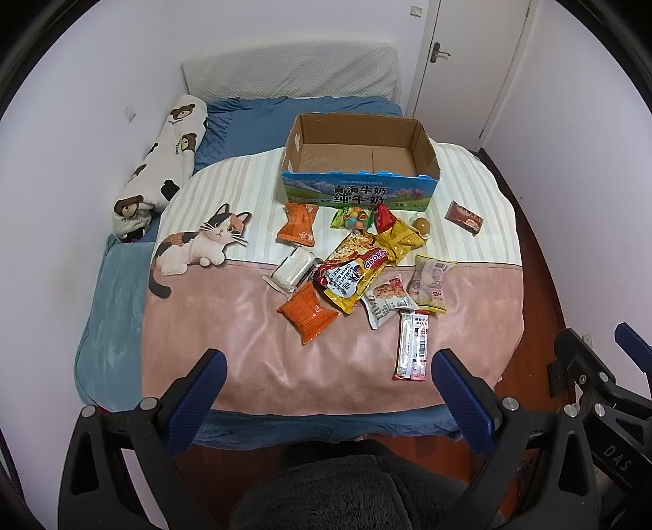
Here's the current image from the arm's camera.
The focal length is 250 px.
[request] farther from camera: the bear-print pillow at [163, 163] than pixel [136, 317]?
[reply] yes
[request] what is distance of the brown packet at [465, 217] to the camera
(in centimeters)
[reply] around 55.3 centimeters
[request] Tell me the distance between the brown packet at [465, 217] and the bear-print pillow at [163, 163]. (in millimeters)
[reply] around 1331 millimeters
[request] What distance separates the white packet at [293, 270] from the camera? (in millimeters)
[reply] around 519 millimeters
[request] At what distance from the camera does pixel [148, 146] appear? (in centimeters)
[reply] around 99.7 centimeters
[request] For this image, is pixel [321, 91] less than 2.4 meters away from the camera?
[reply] yes
